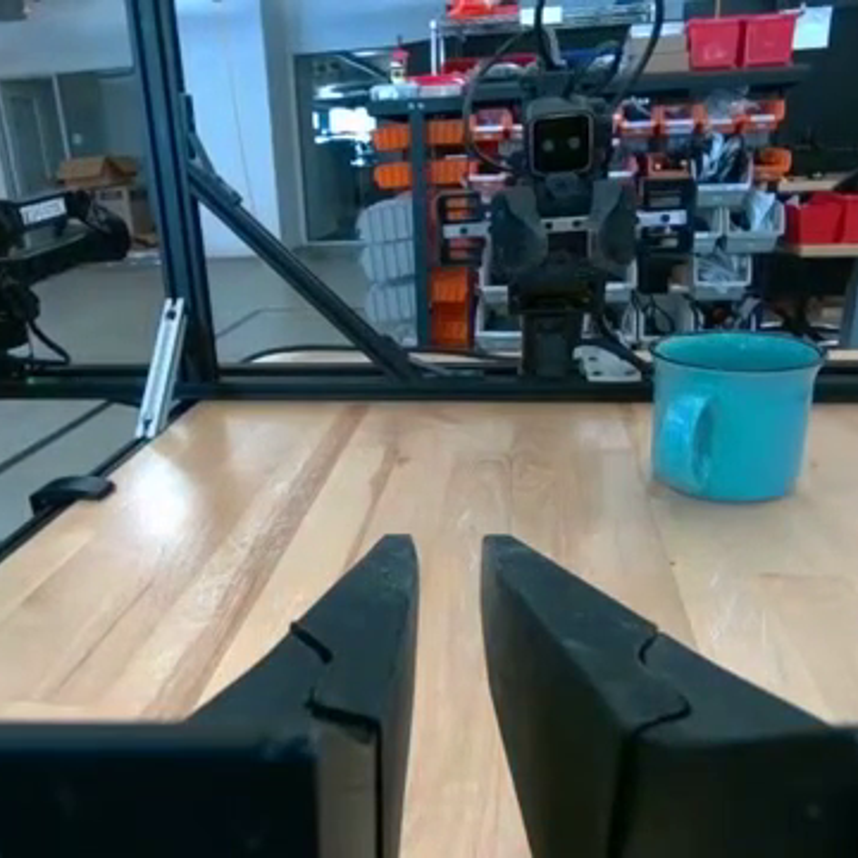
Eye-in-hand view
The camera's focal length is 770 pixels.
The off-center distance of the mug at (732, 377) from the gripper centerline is 22 cm to the right.
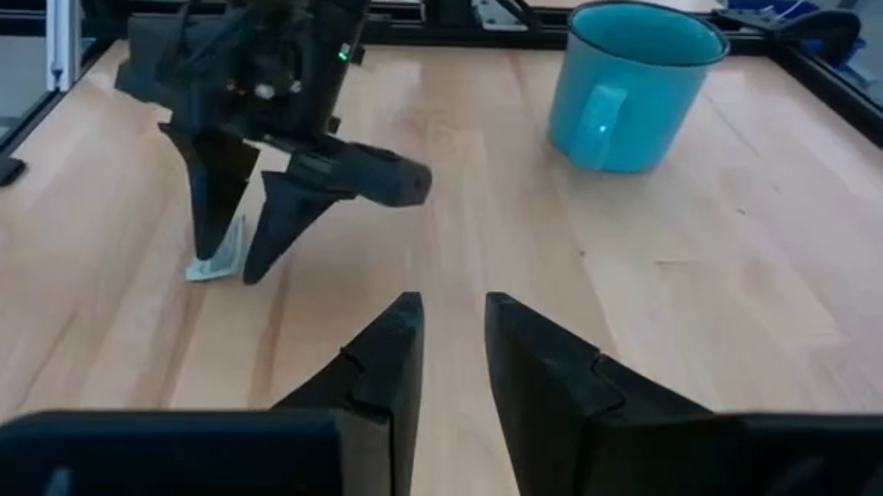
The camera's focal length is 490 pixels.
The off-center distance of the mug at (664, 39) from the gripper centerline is 19 cm to the right.
